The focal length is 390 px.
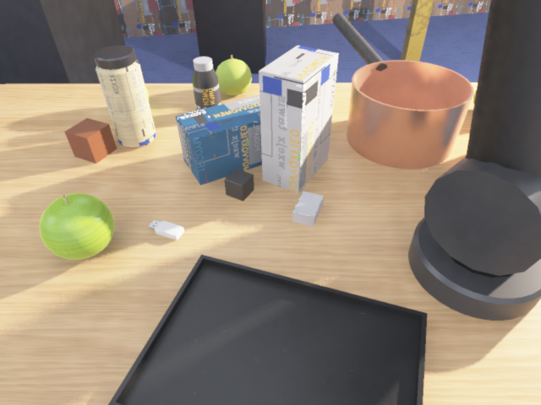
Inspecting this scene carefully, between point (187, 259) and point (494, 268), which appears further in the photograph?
point (187, 259)

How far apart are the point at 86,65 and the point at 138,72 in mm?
1171

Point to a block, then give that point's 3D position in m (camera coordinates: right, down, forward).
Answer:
(308, 208), at (0.046, 0.008, 0.486)

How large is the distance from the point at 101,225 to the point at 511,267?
399 millimetres

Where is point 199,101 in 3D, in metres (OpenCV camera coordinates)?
(-0.121, -0.171, 0.668)

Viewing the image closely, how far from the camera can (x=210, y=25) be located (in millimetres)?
2615

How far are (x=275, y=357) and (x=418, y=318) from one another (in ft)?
0.47

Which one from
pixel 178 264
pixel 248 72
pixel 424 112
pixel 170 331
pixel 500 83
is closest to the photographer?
pixel 500 83

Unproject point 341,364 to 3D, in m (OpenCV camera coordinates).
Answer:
(0.064, 0.145, 0.352)

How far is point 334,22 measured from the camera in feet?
2.40

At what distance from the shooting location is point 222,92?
2.531ft

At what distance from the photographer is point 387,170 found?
57.2cm

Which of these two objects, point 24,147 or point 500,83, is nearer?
point 500,83

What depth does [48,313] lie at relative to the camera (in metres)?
0.40

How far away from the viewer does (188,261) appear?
1.470 ft

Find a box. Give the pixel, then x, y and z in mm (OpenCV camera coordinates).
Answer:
(297, 116), at (31, -101, 461)

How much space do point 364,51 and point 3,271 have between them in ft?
1.98

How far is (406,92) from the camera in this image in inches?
26.19

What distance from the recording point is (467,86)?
0.57m

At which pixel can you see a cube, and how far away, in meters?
(239, 185), 0.509 meters
